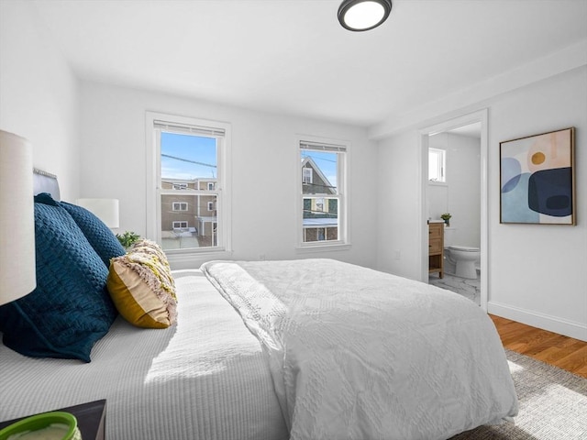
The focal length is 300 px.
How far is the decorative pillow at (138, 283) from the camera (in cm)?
122.0
